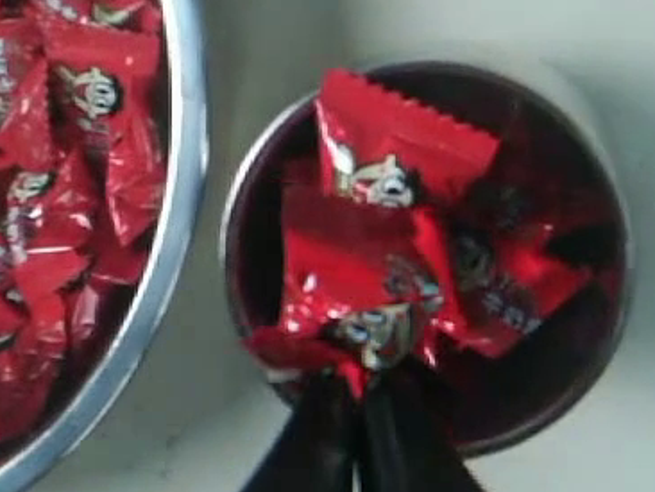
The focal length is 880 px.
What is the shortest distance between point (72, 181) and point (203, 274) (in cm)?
4.1

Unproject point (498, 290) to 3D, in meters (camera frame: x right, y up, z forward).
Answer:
(0.030, -0.008, 0.154)

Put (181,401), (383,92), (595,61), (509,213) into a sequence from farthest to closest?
(181,401) → (595,61) → (509,213) → (383,92)

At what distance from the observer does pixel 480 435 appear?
14.0cm

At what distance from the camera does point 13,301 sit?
23.1cm

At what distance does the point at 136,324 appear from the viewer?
0.20 m

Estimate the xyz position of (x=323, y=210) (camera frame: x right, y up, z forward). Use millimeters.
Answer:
(-1, 5, 127)

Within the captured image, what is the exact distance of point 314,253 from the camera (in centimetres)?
11.9

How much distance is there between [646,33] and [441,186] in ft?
0.31

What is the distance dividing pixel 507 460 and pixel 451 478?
0.14 meters

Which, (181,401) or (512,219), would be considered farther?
(181,401)

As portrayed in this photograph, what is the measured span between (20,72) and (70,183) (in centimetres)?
2.9

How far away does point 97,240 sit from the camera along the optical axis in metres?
0.22

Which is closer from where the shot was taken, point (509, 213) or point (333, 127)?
point (333, 127)

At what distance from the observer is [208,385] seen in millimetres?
240

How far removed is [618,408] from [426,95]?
0.371ft

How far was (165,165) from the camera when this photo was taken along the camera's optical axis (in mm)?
202

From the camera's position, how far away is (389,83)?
13.8cm

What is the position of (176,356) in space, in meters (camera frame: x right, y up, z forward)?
(-0.041, -0.030, 0.241)

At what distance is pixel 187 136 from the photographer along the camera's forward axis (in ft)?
0.61

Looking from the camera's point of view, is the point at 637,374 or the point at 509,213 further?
the point at 637,374

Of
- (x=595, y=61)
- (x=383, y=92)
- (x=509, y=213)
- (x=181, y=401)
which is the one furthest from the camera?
(x=181, y=401)
